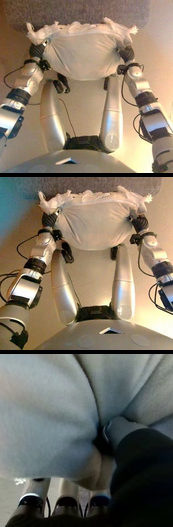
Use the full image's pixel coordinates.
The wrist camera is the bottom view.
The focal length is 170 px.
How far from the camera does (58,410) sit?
2.83 inches

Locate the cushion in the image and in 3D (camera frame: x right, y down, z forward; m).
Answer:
[20, 381], at (-0.025, -0.022, 0.061)

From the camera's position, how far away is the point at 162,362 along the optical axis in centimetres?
8.2

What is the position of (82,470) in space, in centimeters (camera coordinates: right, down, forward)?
(-0.2, 1.5, 8.8)

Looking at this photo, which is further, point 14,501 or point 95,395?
point 14,501

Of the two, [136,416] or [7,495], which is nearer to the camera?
[136,416]

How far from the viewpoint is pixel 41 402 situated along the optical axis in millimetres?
67

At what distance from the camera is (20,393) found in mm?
63

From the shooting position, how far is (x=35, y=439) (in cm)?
7.2

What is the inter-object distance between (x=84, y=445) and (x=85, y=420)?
0.01m

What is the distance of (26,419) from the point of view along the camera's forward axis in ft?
0.22

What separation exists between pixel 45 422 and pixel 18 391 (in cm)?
1.6

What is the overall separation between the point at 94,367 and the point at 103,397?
17mm

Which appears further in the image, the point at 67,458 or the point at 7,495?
the point at 7,495

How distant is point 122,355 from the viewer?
0.08 m

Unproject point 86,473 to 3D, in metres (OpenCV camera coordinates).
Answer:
(0.000, 0.018, 0.090)

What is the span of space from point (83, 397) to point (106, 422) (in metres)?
0.03

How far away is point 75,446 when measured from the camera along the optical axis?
8.3cm
